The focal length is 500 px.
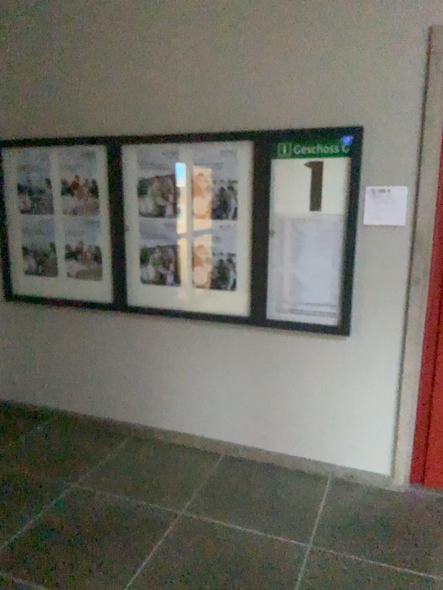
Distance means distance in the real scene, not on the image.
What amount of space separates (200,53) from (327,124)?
85cm

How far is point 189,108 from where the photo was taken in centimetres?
293

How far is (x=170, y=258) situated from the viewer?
10.3 feet

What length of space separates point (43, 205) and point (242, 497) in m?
2.30

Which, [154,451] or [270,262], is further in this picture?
[154,451]

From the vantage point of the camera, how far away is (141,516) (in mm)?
2576

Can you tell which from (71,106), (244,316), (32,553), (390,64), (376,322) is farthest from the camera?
(71,106)

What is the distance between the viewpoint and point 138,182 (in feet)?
10.3

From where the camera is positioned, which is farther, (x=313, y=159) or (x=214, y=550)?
(x=313, y=159)

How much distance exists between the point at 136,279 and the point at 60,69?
144 cm

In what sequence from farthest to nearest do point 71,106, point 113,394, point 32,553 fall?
1. point 113,394
2. point 71,106
3. point 32,553

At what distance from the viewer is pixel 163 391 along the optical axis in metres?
3.36

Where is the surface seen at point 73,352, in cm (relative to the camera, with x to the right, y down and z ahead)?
(-106, 46, 358)

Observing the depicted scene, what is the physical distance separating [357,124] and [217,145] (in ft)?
2.61

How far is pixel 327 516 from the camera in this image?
2590 mm

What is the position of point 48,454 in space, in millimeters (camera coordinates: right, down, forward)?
(-1098, 1057, 3170)

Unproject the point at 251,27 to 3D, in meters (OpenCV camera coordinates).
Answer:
(0.17, -1.43, 2.72)

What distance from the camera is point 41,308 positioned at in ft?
11.9

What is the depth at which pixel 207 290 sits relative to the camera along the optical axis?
3.10 m

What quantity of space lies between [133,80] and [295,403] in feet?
7.22

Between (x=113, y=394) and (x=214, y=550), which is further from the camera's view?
(x=113, y=394)

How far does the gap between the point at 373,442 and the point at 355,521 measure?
1.60 ft

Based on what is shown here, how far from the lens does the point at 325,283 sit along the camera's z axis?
9.28 ft
